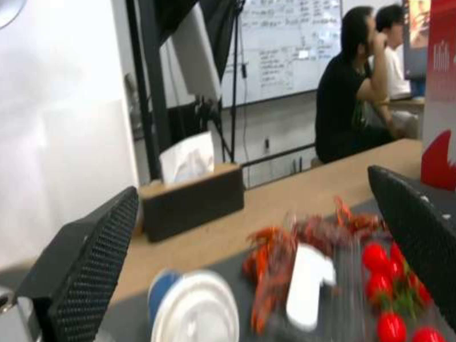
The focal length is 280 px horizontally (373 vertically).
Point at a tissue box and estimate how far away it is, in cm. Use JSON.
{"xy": [176, 208], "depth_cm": 57.5}
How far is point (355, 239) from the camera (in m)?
0.40
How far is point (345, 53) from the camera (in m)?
1.86
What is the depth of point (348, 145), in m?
1.97
